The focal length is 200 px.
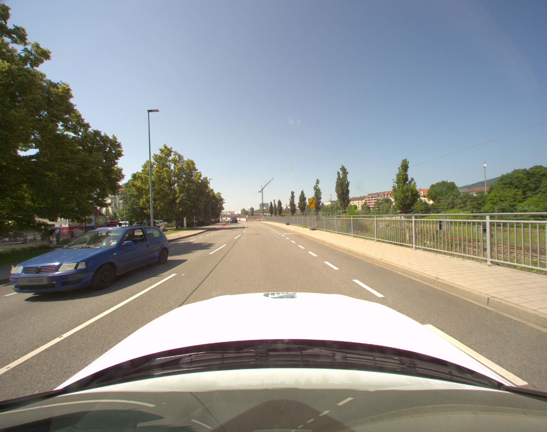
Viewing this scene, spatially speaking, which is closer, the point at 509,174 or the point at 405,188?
the point at 405,188

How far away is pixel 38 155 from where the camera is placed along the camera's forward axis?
962cm

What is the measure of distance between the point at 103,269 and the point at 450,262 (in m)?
8.67

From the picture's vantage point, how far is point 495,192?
73.9 meters

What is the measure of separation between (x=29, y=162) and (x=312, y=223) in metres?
19.7

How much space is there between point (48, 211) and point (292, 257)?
37.1 ft

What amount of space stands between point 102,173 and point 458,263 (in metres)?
14.1

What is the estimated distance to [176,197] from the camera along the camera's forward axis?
2599 centimetres

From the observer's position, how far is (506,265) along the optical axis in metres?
5.03

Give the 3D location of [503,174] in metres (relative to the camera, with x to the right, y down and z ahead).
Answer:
(81.71, -14.24, 73.99)

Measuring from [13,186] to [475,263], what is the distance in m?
17.9

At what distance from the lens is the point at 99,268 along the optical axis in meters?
4.58

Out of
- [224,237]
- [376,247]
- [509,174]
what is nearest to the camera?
[376,247]

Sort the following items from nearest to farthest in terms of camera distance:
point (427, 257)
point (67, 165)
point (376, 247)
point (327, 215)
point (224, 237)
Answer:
point (427, 257) < point (376, 247) < point (67, 165) < point (224, 237) < point (327, 215)

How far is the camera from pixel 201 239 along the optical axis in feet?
51.2

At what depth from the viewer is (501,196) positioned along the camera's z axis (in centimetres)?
7217

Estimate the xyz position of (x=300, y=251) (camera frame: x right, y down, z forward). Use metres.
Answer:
(0.99, 1.54, 8.81)

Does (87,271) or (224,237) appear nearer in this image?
(87,271)

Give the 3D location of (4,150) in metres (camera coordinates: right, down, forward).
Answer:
(-11.71, -2.75, 8.79)

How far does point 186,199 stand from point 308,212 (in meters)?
17.6

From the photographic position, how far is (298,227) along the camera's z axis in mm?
24579

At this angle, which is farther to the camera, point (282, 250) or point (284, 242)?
point (284, 242)

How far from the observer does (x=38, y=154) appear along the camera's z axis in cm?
960
